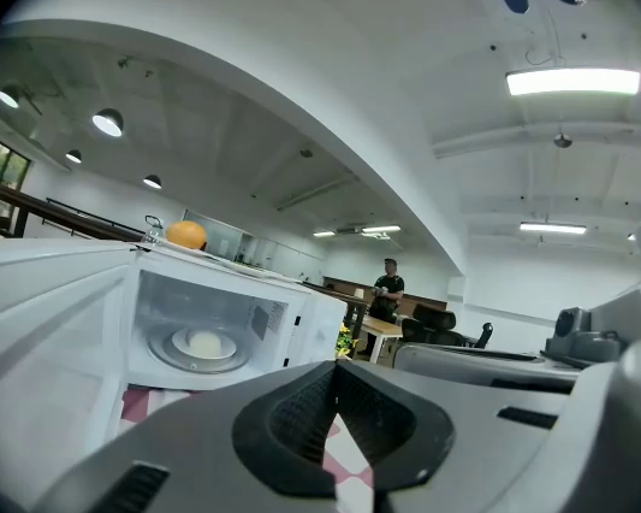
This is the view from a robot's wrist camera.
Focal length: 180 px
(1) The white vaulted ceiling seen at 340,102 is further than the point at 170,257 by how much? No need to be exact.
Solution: About 1.1 m.
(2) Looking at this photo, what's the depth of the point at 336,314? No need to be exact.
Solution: About 0.4 m.
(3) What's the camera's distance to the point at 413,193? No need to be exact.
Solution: About 2.1 m.
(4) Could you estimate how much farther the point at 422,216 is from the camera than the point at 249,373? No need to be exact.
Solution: About 1.9 m.
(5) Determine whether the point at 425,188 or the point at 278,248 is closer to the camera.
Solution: The point at 425,188.
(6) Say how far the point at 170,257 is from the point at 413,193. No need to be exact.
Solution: About 2.4 m.
